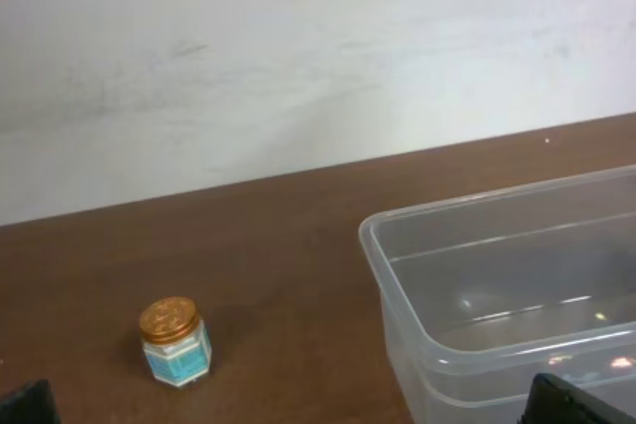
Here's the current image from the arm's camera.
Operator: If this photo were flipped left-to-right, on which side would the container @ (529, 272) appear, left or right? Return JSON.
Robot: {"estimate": "left"}
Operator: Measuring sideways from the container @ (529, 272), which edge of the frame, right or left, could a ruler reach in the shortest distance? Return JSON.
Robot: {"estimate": "right"}
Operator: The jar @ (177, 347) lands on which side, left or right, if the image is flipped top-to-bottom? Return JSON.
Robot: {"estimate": "left"}
